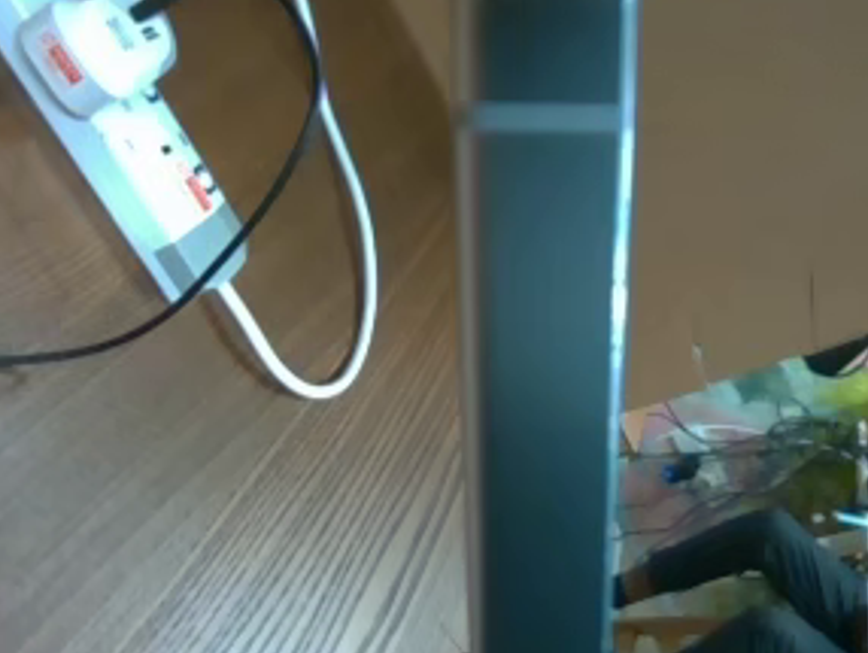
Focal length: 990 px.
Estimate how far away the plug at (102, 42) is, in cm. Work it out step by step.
Physical span ~ 5.0 cm
Endpoints: (46, 81), (139, 18)
Span in the image = sqrt((139 - 46)**2 + (81 - 18)**2) = 112 px
Depth = focal length * physical span / span in the image = 990 * 5.0 / 112 = 44.2 cm
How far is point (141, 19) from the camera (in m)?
0.453
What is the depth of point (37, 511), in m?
0.404
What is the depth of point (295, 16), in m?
0.683
